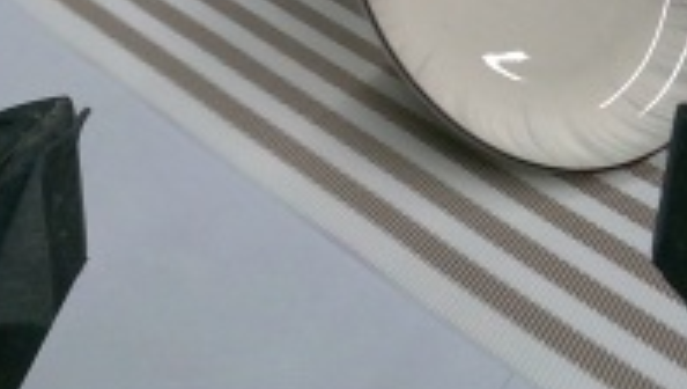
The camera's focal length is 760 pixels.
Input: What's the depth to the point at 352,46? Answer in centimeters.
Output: It's roughly 31.4 cm from the lens.
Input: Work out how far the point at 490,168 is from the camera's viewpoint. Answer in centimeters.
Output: The depth is 28.2 cm.
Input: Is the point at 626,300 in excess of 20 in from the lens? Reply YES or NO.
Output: NO
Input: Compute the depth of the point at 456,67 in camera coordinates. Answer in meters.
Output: About 0.283 m.
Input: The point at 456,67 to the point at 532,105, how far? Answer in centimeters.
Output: It's about 3.4 cm.
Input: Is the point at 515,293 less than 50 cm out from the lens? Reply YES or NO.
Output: YES
